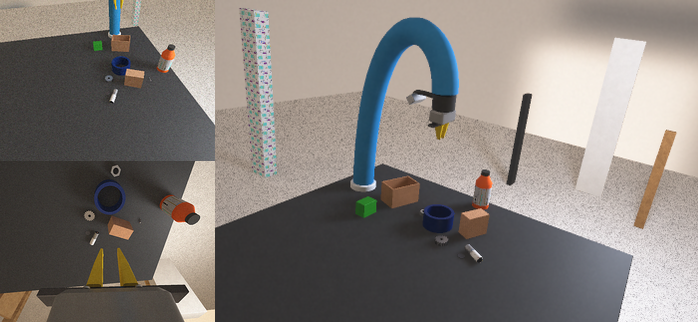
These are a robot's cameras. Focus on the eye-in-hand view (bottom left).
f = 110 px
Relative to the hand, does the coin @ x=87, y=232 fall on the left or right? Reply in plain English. Compared with the jaws, the coin @ x=87, y=232 is off to the left.
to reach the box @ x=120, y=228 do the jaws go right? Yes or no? Yes.
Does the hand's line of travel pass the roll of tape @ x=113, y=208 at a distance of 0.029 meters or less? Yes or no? No.
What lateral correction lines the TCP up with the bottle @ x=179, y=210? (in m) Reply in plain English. I need to move sideways to line up with the bottle @ x=179, y=210, and the move is 0.203 meters right.
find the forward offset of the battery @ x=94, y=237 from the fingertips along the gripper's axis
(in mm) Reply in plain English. The forward offset of the battery @ x=94, y=237 from the gripper's fingertips along the gripper's axis is 262 millimeters.
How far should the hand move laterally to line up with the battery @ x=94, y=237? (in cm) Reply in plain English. The horizontal offset in the image from the tool tip to the battery @ x=94, y=237 is 5.4 centimeters left.
